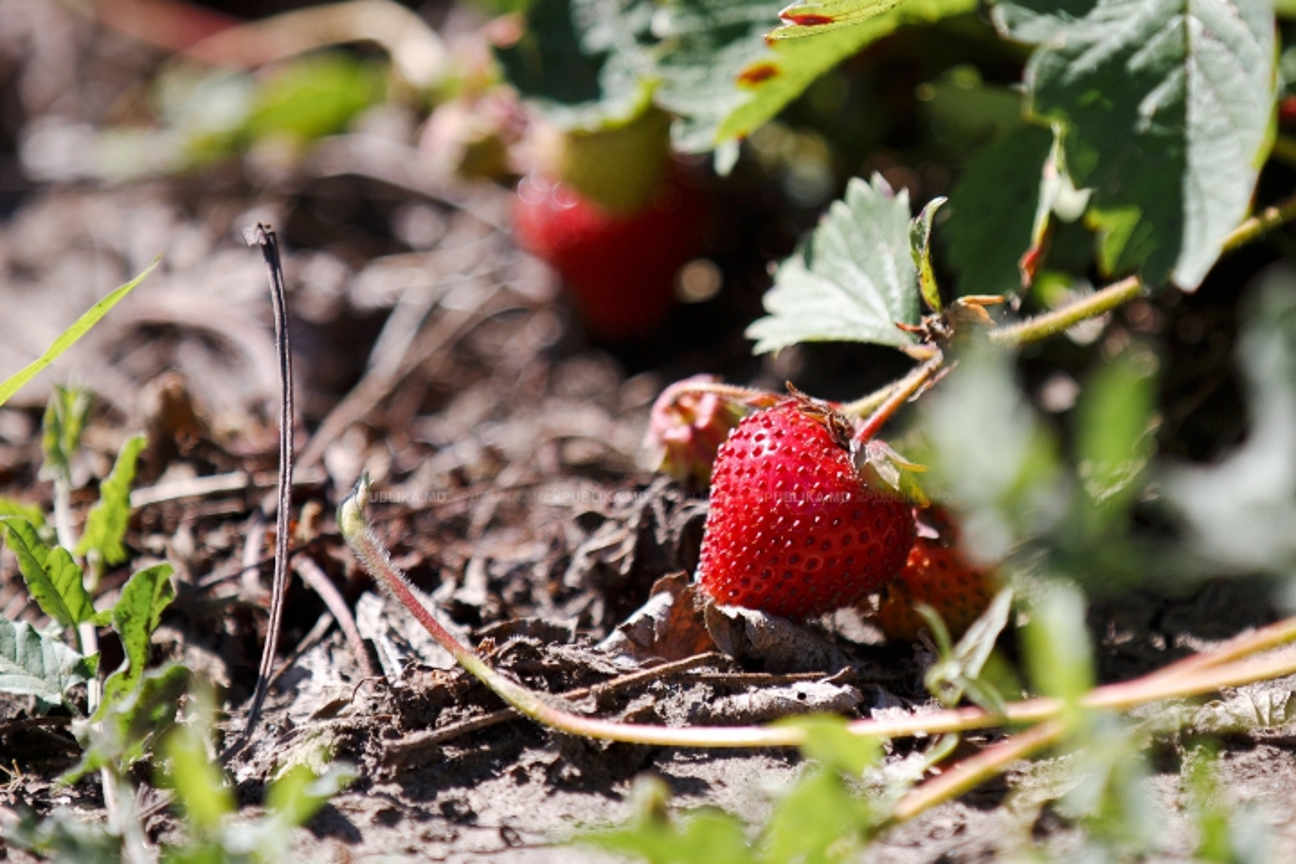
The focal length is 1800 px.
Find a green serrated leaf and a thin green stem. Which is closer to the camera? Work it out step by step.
Green serrated leaf: pixel (846, 276), depth ≈ 28.2 cm
Thin green stem: pixel (976, 771), depth ≈ 21.3 cm
Comparison: 21.3 < 28.2
Closer to the camera: thin green stem
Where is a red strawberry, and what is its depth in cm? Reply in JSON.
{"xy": [612, 218], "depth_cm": 38.8}
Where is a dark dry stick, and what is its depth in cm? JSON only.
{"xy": [285, 468], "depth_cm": 25.7}
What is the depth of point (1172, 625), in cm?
27.6
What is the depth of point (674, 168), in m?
0.387
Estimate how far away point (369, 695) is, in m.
0.254
